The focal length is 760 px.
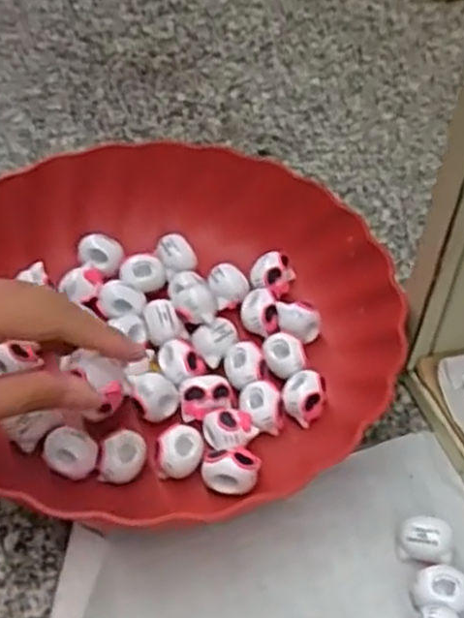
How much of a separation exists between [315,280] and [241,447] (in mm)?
131

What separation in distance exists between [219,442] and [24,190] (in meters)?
0.192

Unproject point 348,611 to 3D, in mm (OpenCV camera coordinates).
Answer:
(52, 135, 322)

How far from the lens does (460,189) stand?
31.6 centimetres

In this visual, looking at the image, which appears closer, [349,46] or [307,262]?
[307,262]

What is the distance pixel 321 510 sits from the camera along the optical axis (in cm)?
35.6

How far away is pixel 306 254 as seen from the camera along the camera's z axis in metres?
0.455

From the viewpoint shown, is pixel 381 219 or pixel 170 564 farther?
pixel 381 219

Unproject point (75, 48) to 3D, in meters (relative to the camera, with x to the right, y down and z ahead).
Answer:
(-0.120, -0.196, 0.652)

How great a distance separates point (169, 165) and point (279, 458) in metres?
0.191

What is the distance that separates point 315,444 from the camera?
0.380m

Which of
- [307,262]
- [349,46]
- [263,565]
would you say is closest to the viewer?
[263,565]

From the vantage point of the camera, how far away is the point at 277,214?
0.462 m

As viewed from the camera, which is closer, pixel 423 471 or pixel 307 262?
pixel 423 471

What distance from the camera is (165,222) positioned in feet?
1.571

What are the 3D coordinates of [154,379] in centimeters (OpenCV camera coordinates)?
(-3.7, 3.6, 37.9)

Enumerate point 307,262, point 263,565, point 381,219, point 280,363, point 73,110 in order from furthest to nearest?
point 73,110 > point 381,219 > point 307,262 > point 280,363 > point 263,565

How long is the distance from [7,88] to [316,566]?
43.3cm

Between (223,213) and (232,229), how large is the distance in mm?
11

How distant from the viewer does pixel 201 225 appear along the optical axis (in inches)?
18.94

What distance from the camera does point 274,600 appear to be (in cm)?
32.3

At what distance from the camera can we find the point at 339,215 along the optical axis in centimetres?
43.5

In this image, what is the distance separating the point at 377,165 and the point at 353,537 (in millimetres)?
291
